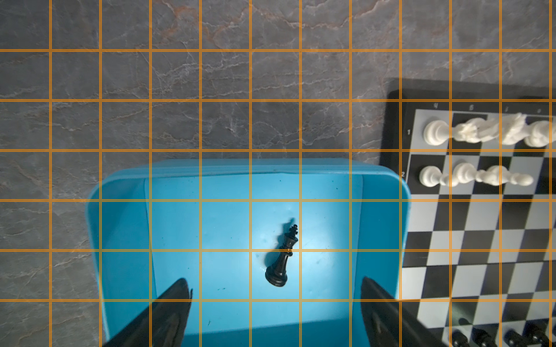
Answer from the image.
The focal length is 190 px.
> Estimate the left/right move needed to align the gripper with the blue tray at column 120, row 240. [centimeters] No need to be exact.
Estimate: 10cm to the left.
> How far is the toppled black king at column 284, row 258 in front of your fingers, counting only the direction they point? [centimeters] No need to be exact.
Something like 6cm.
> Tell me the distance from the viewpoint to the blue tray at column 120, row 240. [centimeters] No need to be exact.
Maybe 12cm.
